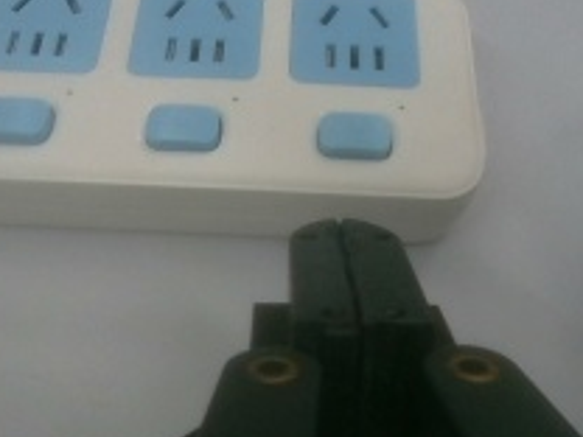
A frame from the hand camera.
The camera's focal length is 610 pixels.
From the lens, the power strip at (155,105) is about 15 cm away.
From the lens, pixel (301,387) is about 7 cm away.
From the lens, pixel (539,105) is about 19 cm away.
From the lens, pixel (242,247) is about 17 cm away.
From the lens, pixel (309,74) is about 16 cm away.
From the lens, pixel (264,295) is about 16 cm away.
